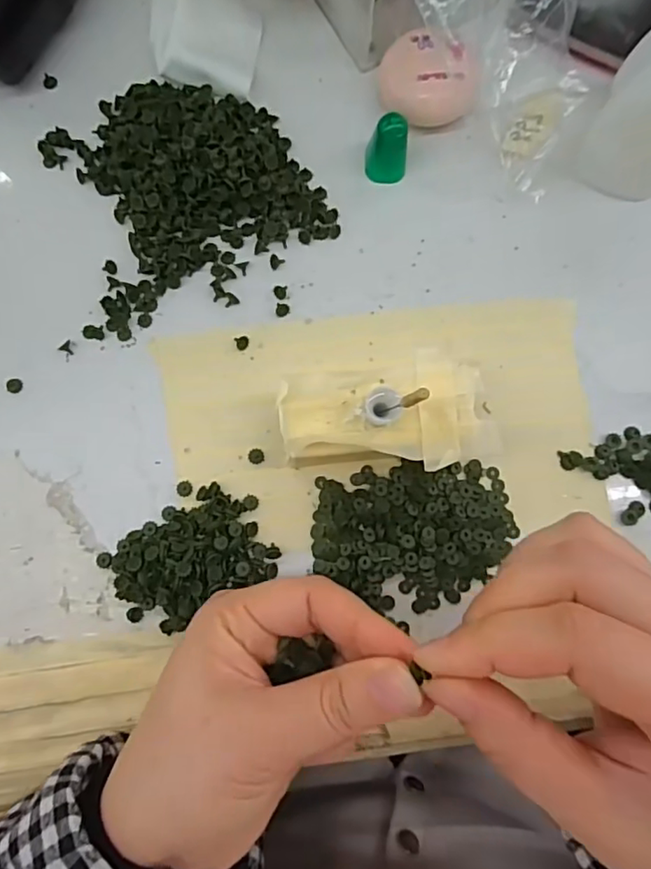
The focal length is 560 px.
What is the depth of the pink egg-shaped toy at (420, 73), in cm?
27.6
